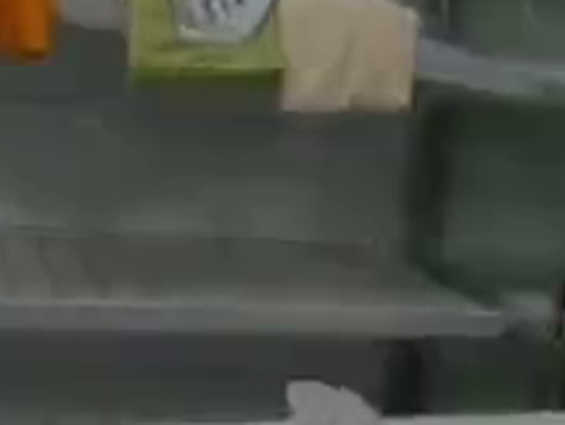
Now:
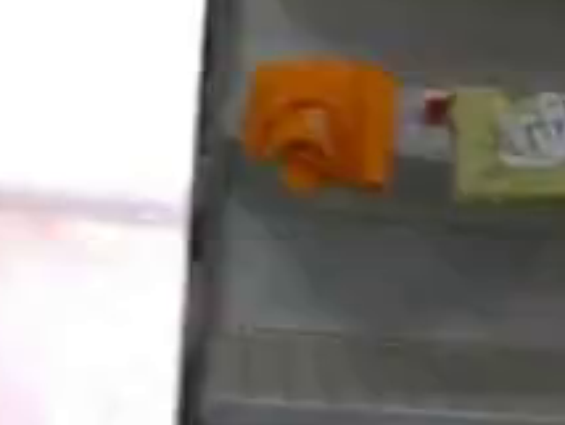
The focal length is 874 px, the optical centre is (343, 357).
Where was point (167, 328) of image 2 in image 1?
out of view
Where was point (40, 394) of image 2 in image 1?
out of view
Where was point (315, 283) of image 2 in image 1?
out of view
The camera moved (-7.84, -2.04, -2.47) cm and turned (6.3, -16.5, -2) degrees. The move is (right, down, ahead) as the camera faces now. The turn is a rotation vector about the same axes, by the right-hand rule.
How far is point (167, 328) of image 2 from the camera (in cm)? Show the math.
In image 1: out of view, so can't triangulate
Estimated depth: about 167.4 cm
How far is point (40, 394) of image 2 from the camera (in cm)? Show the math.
In image 1: out of view, so can't triangulate
Estimated depth: about 169.7 cm
